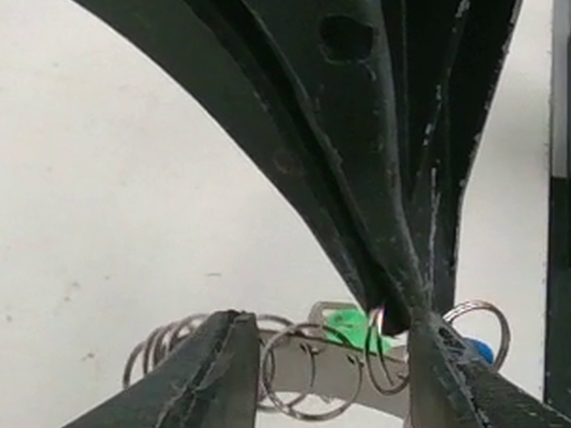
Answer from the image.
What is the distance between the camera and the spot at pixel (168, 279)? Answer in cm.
43 cm
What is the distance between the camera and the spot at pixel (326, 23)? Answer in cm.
14 cm
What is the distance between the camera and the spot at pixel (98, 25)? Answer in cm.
57 cm
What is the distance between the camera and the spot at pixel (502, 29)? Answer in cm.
17 cm
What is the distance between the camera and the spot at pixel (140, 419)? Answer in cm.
9 cm
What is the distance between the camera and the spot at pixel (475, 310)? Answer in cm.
42 cm
